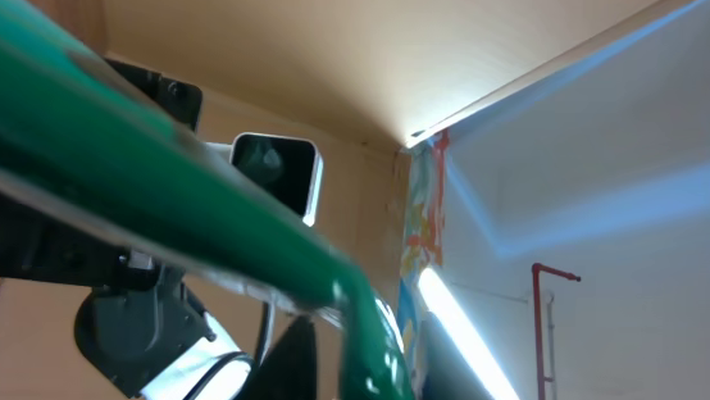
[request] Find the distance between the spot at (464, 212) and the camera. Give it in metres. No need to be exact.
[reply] Looking through the camera, the spot at (464, 212) is about 2.89 m away.
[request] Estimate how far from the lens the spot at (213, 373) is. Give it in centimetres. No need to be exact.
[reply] The depth of the spot at (213, 373) is 27 cm.
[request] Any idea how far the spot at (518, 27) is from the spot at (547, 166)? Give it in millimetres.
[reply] The estimated distance from the spot at (547, 166) to the spot at (518, 27) is 2093 mm.
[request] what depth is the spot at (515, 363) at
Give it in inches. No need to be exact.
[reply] The spot at (515, 363) sits 103 in from the camera.
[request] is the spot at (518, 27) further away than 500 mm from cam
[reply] yes
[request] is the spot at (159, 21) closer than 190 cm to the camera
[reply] yes
